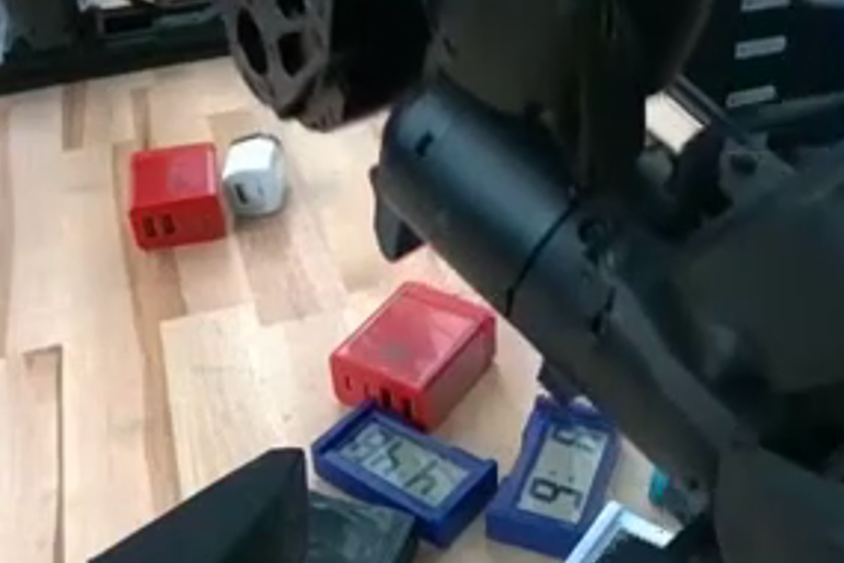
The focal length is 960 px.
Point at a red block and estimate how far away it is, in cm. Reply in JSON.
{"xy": [173, 173], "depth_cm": 49.4}
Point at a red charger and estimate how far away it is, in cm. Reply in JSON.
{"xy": [410, 362], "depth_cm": 37.4}
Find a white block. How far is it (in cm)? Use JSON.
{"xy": [253, 161], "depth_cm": 49.5}
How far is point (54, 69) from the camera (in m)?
0.639
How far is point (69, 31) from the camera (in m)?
0.645
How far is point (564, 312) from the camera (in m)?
0.208
